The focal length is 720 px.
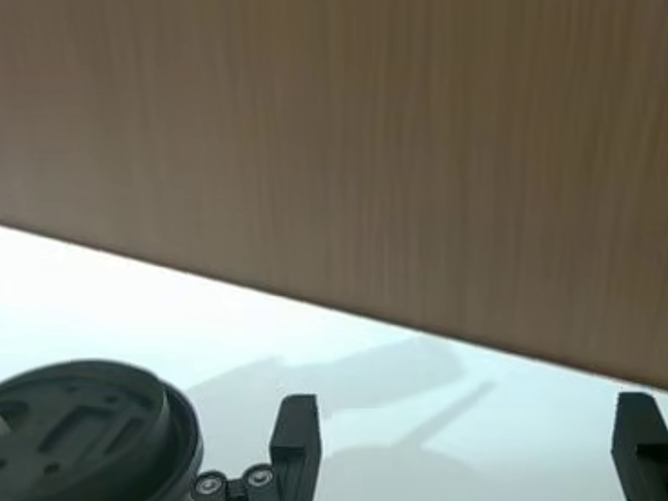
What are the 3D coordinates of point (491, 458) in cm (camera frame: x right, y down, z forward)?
(8.8, 11.7, 39.0)

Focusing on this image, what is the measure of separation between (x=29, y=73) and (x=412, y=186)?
0.32m

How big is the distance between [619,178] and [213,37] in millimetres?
265

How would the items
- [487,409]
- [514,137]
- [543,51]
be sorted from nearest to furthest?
[543,51], [514,137], [487,409]

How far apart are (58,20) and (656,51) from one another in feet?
1.33

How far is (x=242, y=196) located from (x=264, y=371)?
0.411ft

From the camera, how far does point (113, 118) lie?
0.54 metres

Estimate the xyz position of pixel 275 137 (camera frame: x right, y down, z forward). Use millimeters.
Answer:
(-37, -74, 474)

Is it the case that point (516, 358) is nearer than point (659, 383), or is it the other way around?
point (659, 383)

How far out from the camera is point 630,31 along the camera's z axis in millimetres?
332

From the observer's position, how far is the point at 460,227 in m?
0.43

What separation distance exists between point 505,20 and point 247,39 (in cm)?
16.7

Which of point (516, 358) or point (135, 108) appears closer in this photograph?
point (516, 358)

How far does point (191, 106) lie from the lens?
50.0 cm

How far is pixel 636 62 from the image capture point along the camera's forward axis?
0.34 m

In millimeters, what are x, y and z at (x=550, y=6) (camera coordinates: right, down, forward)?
(108, -122, 347)

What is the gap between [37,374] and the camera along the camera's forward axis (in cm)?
29.0

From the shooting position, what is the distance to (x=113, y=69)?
0.52 meters

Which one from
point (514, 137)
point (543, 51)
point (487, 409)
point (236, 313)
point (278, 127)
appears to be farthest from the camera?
point (236, 313)

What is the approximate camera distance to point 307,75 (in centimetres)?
44.1

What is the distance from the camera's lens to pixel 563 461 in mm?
386

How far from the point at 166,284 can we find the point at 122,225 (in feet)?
0.21

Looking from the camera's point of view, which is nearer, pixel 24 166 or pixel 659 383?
pixel 659 383
